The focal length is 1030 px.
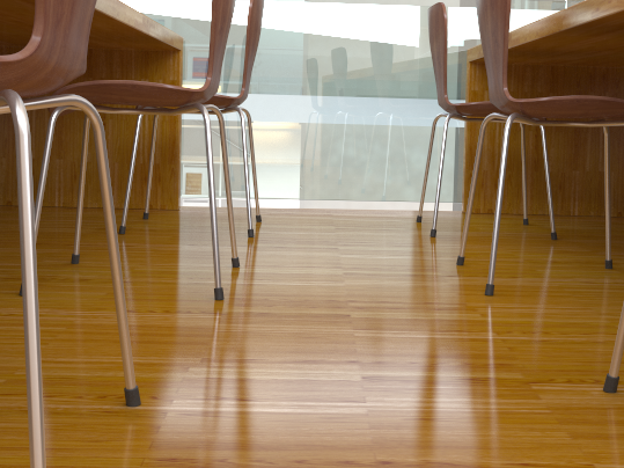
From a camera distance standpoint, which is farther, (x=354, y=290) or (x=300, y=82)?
(x=300, y=82)

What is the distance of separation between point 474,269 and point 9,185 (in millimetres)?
1894

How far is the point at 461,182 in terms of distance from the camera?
3.82 metres

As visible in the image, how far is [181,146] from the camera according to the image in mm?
3638

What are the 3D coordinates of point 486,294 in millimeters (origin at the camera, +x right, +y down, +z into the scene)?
(348, 121, 2043)

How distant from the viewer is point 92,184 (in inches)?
142

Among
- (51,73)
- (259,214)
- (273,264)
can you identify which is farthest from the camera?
(259,214)

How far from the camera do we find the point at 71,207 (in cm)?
361

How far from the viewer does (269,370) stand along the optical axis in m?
1.42

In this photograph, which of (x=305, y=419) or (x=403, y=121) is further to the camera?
(x=403, y=121)

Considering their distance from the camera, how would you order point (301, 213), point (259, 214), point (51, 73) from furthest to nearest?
point (301, 213), point (259, 214), point (51, 73)

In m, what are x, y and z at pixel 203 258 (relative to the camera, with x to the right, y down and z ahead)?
(-0.26, 0.06, 2.46)

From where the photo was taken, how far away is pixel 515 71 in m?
3.72

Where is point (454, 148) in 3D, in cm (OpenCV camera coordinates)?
(53, -32, 380)

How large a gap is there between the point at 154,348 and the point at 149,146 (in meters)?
2.13

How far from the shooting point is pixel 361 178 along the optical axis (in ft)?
12.4

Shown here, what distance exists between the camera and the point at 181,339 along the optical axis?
160 cm

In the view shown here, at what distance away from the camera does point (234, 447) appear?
110 centimetres

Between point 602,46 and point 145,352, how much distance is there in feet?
5.75

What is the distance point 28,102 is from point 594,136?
9.87ft

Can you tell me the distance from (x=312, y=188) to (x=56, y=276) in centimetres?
172

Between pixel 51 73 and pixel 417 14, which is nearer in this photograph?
pixel 51 73

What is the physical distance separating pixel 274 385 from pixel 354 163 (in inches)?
97.8
